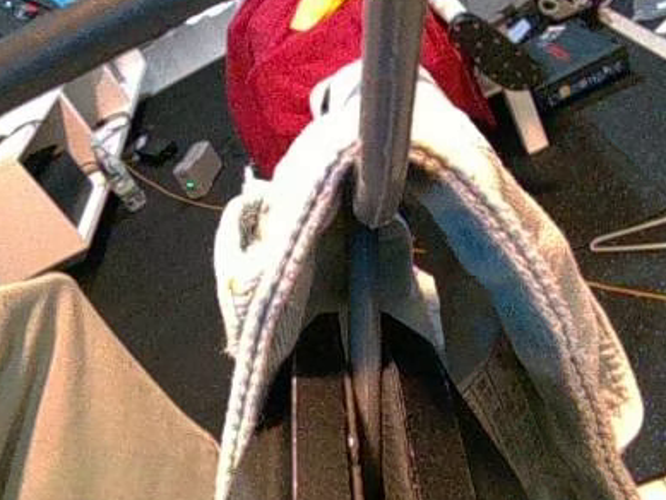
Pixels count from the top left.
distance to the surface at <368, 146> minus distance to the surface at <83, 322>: -32cm.
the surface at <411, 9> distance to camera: 7cm.
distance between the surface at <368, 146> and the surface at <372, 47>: 1cm.
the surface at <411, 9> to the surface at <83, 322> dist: 37cm.
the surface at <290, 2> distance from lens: 155cm.
